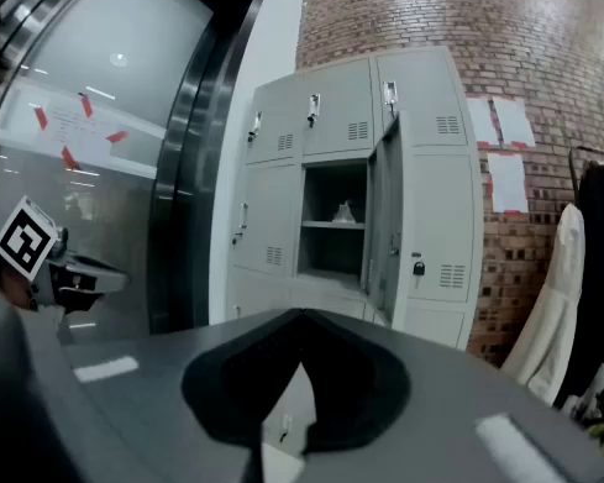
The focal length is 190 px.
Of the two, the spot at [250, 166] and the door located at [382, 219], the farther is the spot at [250, 166].
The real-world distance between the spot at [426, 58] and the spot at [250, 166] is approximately 84.3 centimetres.
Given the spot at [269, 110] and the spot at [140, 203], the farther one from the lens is the spot at [269, 110].
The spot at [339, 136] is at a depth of 57.8 centimetres.
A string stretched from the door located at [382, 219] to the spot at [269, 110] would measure 70.2 centimetres.
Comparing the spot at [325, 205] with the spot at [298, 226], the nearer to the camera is the spot at [298, 226].
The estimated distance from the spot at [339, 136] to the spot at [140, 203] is 82.0 centimetres.
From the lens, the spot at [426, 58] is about 40.9 centimetres away.
